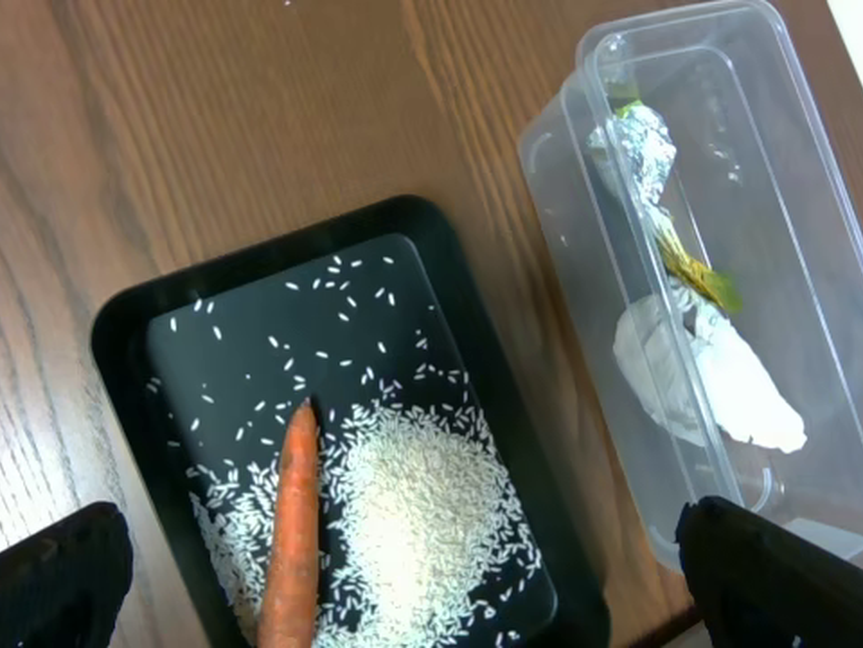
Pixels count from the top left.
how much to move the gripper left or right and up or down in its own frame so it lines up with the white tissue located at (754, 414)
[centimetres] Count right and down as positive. [+21.5, +13.2]
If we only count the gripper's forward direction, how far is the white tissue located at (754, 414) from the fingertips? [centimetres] 22.3
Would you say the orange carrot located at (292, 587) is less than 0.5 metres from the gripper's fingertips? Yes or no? yes
